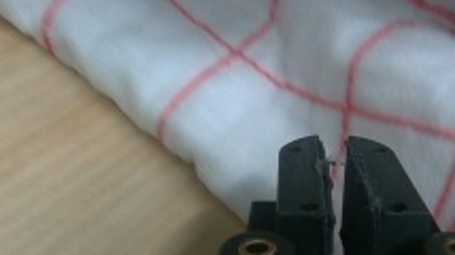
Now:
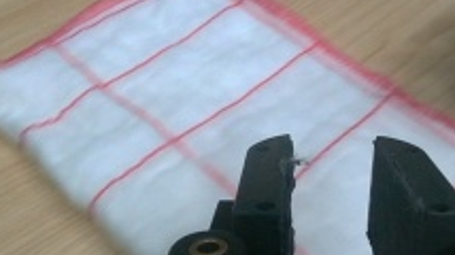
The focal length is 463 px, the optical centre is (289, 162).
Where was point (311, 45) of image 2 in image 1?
out of view
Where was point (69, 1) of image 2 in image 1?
out of view
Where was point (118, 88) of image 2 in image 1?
out of view
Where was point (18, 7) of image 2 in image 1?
out of view
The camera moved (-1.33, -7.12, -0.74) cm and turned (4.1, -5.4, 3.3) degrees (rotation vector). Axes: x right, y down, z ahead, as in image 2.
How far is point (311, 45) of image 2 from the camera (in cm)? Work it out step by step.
Match in image 1: out of view, so can't triangulate
Depth ~ 22.1 cm
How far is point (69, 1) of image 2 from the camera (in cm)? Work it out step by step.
Match in image 1: out of view, so can't triangulate
Depth ~ 24.0 cm
